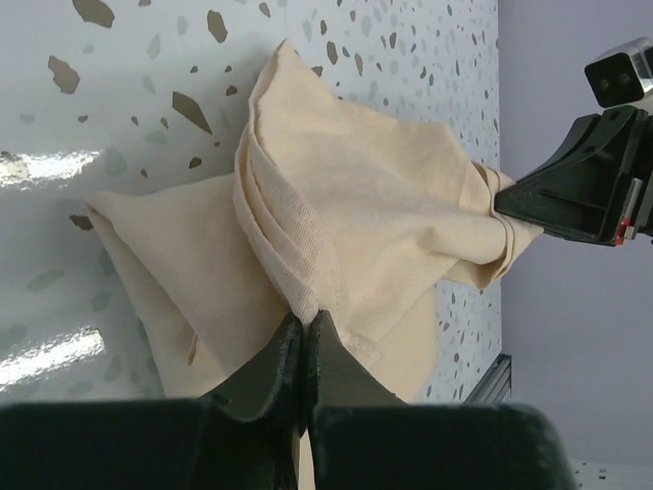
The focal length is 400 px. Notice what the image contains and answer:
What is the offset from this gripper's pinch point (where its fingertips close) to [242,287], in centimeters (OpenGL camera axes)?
(-2.7, 0.9, -0.5)

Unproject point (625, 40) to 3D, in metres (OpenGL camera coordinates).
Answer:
(0.451, 0.320, -0.606)

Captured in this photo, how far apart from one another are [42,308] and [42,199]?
53 mm

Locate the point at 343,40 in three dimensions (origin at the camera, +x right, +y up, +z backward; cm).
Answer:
(0.9, 18.8, -35.7)

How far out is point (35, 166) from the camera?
186 millimetres

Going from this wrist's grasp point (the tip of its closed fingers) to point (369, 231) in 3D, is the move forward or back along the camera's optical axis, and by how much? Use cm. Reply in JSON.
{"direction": "forward", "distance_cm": 5.0}

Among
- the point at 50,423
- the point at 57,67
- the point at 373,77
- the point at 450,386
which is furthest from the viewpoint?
the point at 450,386

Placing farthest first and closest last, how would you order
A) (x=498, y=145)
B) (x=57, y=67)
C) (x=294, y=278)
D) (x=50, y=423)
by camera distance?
(x=498, y=145)
(x=57, y=67)
(x=294, y=278)
(x=50, y=423)

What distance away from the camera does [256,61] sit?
28.2 cm

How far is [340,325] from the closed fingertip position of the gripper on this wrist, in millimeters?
12

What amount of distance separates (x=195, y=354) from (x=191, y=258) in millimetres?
55

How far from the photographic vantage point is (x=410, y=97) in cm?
45.8

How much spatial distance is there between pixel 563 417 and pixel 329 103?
0.832m

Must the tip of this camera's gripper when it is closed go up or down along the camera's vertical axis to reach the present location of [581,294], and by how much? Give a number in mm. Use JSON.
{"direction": "down", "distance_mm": 60}

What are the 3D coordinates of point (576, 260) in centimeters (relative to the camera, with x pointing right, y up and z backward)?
(44.1, -2.2, -71.2)

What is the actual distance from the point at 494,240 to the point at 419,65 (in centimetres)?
29.5

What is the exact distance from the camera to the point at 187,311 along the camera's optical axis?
16.0 centimetres

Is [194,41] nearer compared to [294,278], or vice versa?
[294,278]

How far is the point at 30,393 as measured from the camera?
189 millimetres

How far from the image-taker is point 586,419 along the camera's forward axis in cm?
77.1

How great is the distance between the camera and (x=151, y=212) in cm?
17.2

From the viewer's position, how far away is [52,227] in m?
0.192

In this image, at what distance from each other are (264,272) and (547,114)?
0.712 meters

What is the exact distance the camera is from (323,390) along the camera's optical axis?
77mm

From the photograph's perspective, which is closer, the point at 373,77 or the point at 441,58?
the point at 373,77

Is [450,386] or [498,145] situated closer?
[450,386]

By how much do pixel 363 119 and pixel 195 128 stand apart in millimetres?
116
